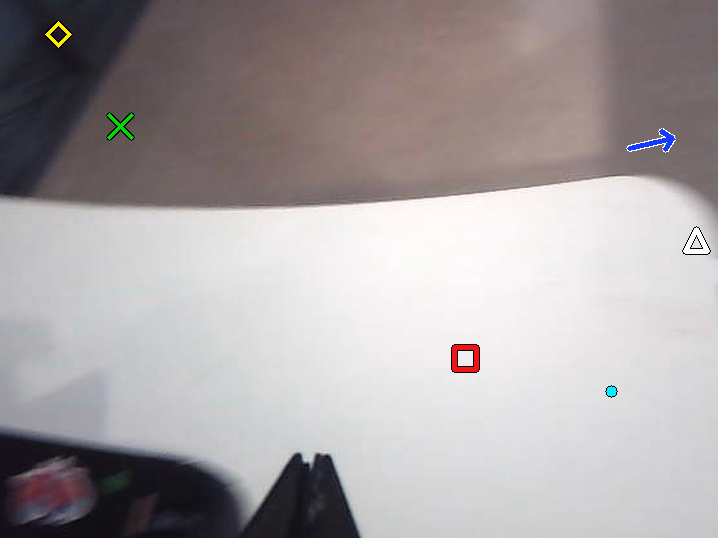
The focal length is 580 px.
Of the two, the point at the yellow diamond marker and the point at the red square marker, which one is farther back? point at the yellow diamond marker
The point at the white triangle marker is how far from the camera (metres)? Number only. 0.36
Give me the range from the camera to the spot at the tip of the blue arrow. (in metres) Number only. 1.34
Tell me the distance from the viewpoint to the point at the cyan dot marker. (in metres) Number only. 0.32
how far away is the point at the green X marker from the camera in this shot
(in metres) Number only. 1.84
